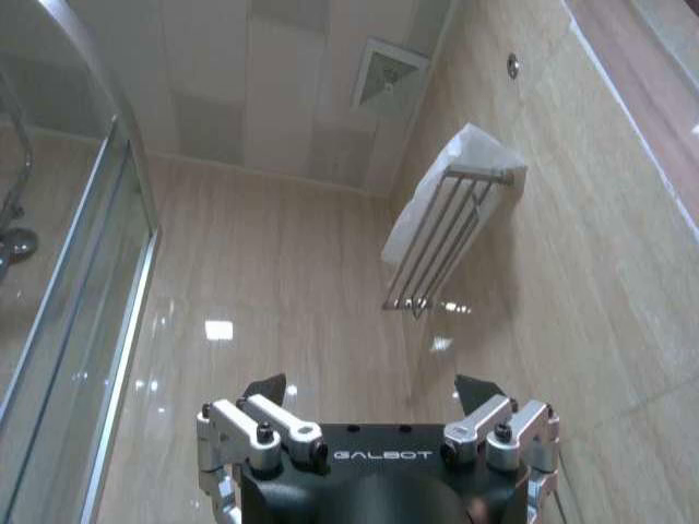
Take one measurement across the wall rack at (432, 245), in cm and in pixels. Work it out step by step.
Actual size ~ 55.4 cm
Edge pixels: (390, 309), (484, 169)
Apparent size = sqrt((484 - 390)**2 + (309 - 169)**2) = 169 px
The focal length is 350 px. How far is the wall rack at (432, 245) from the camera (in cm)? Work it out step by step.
Distance = focal length * actual size / apparent size = 350 * 55.4 / 169 = 114.7 cm
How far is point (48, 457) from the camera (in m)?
0.847
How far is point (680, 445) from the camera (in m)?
0.552
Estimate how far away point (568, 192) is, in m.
0.792
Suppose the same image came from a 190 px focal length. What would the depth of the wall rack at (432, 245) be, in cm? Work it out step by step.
Distance = focal length * actual size / apparent size = 190 * 55.4 / 169 = 62.3 cm
